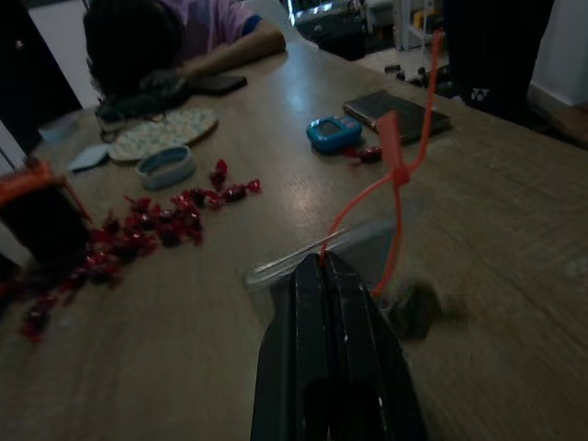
- The spot at pixel x=438, y=360 vs the spot at pixel x=470, y=190: is the first one nearer the camera?
- yes
- What's the range from the camera to the keys at x=414, y=310, in inches? Tell me briefly.
- Maybe 9.2 inches.
- Find which of the spot at pixel x=148, y=283 and the spot at pixel x=114, y=105 lies farther from the camera. Tell me briefly.
- I'd go with the spot at pixel x=114, y=105.
- What distance separates the spot at pixel x=475, y=302 from the camera, in inches? Tell me briefly.
- Its depth is about 9.0 inches.
- Looking at this photo, what's the depth of the spot at pixel x=167, y=368, in inches? Tell me briefly.
- That's 9.7 inches.
- What's the z-distance of the spot at pixel x=14, y=254 from the camera, in inches? Tell me briefly.
- Approximately 16.4 inches.
- Between the spot at pixel x=470, y=190 and the keys at x=414, y=310, what's the distance, in inches? Tell me briefly.
- Around 5.5 inches, point to point.
